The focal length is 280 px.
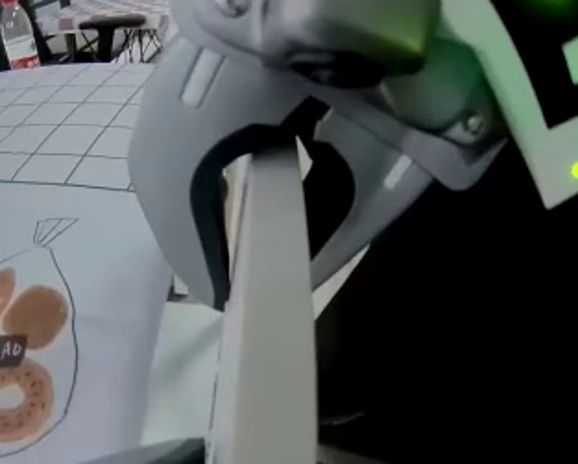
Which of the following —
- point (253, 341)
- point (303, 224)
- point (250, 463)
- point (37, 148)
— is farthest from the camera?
point (37, 148)

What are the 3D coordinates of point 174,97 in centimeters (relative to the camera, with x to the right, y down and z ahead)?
(-2.8, -3.7, 6.9)

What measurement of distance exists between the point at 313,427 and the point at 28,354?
189 mm

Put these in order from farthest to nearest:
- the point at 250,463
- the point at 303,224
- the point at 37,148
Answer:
1. the point at 37,148
2. the point at 303,224
3. the point at 250,463

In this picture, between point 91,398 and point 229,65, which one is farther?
point 91,398

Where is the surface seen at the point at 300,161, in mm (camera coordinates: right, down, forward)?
(5, -29, 120)

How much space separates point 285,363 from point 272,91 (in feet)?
0.238

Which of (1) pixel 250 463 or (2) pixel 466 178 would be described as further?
(2) pixel 466 178

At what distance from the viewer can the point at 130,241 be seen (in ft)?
0.668

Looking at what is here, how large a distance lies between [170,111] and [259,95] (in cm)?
2.4

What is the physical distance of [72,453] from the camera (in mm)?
94

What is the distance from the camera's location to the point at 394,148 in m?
0.091

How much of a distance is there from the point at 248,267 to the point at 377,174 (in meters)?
0.052

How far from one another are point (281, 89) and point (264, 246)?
47 millimetres

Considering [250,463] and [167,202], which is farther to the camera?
[167,202]

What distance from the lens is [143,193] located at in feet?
0.270

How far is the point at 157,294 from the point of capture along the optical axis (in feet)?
0.595

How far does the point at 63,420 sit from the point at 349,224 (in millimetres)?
189

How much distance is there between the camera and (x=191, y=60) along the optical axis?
6.5 centimetres

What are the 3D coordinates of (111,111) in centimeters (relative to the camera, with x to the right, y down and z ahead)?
(-22.5, -17.4, 32.7)

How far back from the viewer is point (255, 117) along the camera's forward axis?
0.250ft

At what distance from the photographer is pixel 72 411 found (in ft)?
0.362

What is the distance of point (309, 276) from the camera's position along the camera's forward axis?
3.49 inches
